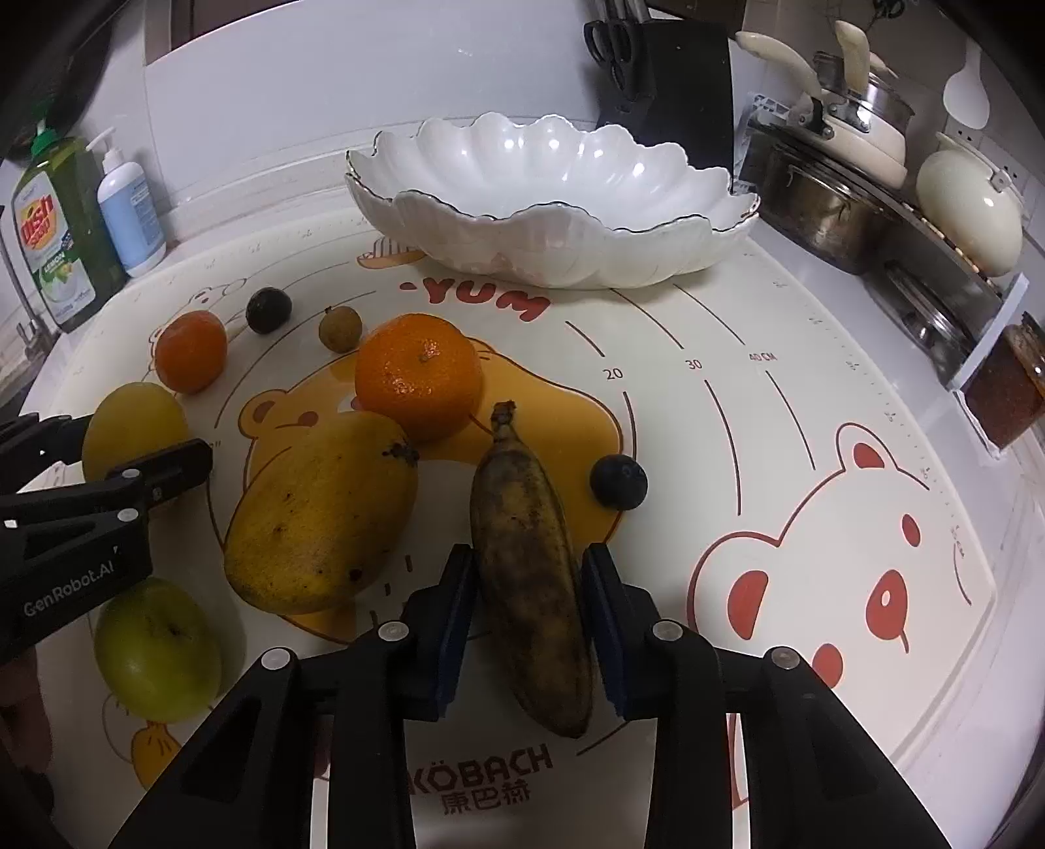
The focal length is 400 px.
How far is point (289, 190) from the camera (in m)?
0.316
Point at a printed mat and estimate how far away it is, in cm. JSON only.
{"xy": [850, 392], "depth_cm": 20.7}
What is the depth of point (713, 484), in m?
0.156
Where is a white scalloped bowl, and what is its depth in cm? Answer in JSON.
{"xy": [556, 262], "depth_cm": 17.4}
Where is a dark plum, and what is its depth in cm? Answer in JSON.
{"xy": [618, 482], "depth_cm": 14.1}
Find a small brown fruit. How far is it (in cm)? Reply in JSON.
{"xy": [340, 328], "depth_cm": 17.3}
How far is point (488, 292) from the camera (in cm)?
22.0
